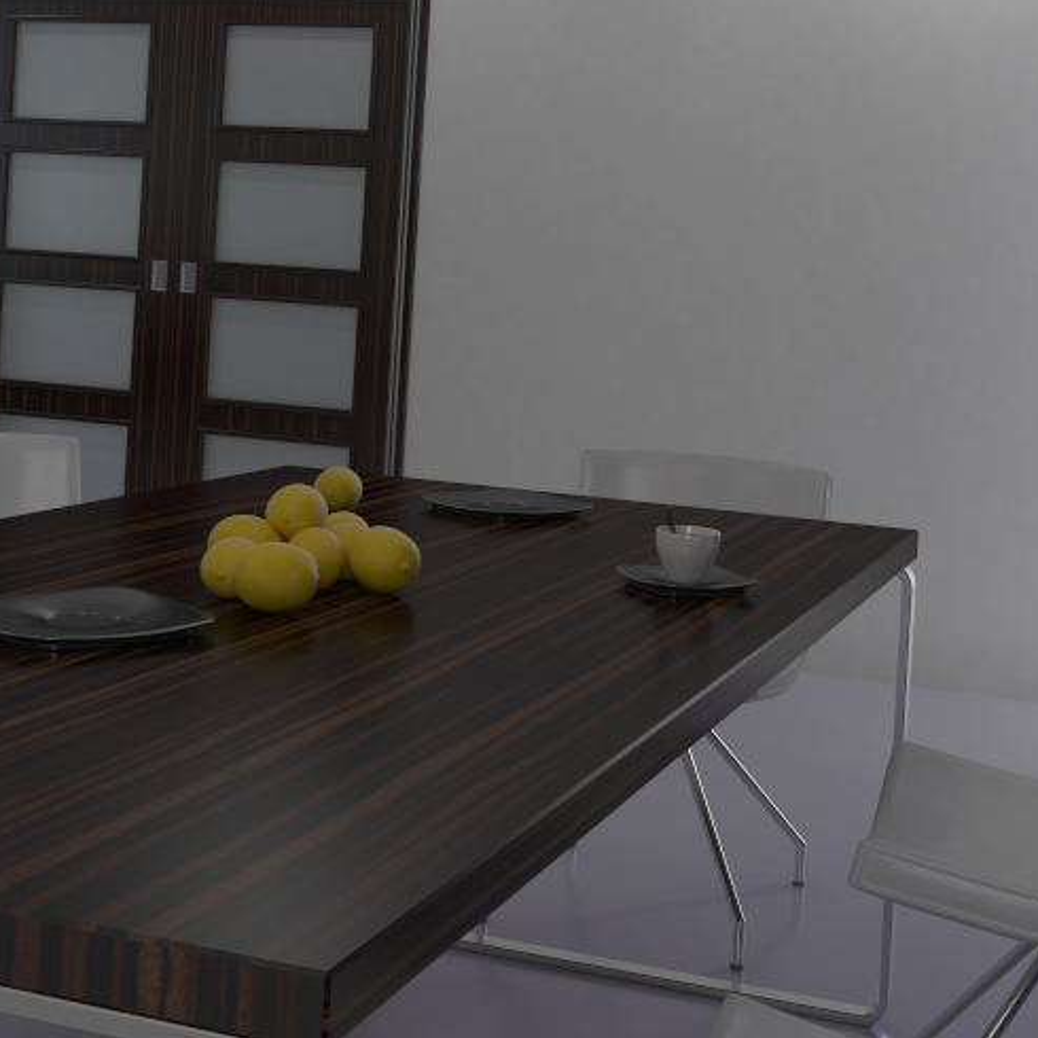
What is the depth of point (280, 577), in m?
2.001
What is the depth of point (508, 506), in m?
2.921
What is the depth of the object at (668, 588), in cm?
234.0
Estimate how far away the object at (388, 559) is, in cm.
218.8
